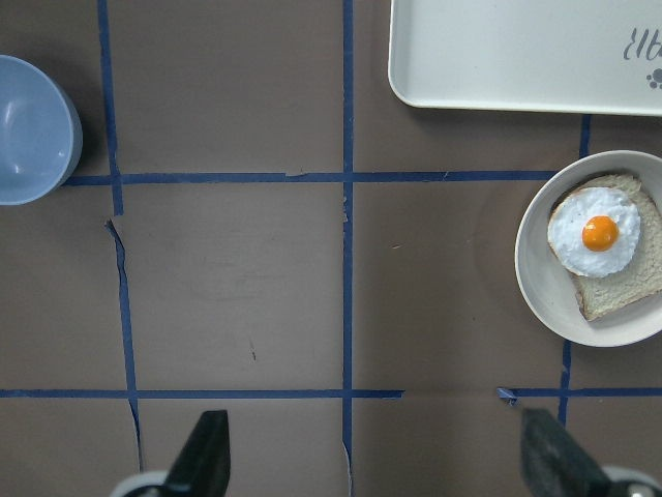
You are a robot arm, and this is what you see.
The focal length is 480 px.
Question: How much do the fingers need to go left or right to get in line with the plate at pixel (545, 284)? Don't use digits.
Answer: Two hundred ten millimetres to the right.

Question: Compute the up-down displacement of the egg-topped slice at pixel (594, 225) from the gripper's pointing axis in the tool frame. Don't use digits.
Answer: Forty-nine millimetres up.

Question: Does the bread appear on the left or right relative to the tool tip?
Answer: Right.

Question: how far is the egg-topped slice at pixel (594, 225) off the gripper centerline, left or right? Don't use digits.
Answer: Two hundred forty-two millimetres to the right.

